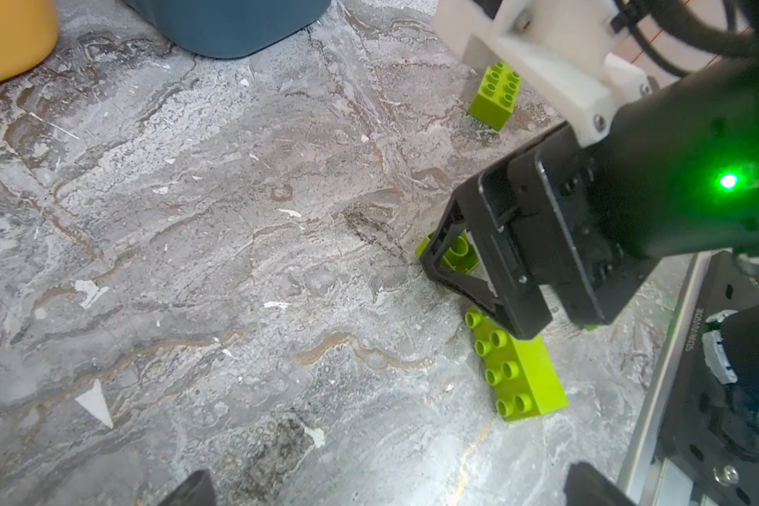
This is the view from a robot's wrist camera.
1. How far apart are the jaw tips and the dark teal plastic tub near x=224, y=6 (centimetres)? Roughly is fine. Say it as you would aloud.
Twenty-five centimetres.
